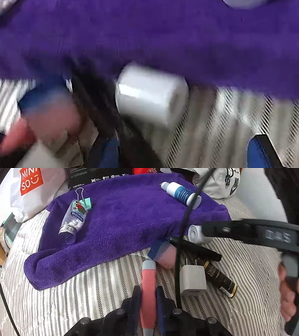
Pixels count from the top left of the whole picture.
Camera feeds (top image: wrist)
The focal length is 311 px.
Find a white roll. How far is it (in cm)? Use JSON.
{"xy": [151, 95], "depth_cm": 16.2}
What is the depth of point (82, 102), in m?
0.184
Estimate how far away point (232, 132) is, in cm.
16.8
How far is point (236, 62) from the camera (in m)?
0.159
